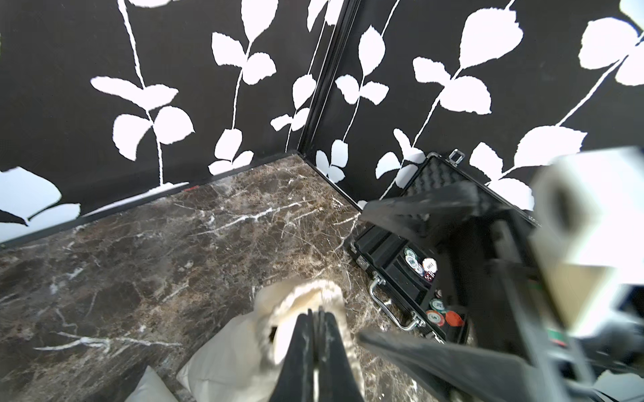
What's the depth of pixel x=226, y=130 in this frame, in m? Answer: 0.569 m
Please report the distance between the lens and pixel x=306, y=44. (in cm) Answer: 58.4 cm
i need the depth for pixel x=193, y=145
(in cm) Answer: 52.6 cm
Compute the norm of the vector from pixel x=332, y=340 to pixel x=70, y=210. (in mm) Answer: 581 mm
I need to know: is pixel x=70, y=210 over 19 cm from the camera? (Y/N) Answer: Y
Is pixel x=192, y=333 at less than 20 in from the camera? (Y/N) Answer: Y
